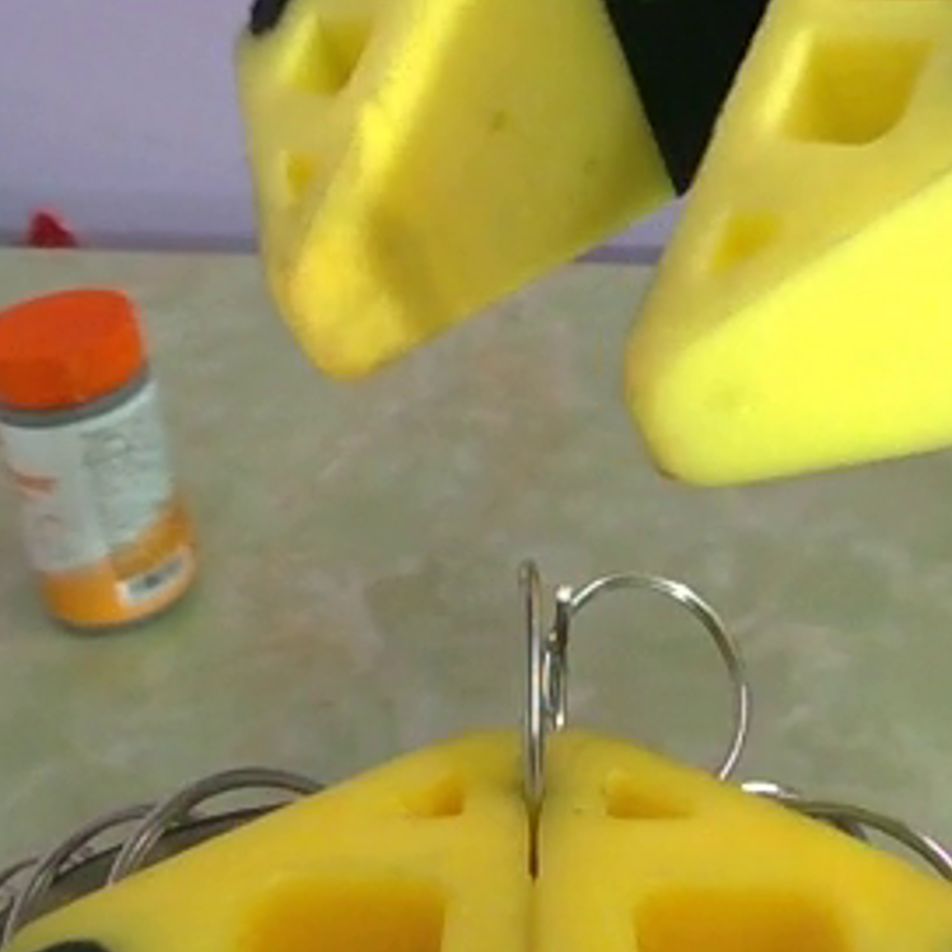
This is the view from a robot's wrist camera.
Input: What is the longest measurement of the bottle seen at (64, 358)?
Output: 0.113 m.
Input: In the real world, how wide is the bottle seen at (64, 358)?
Output: 0.051 m.
Input: depth from camera for the bottle seen at (64, 358)
Output: 0.430 m.
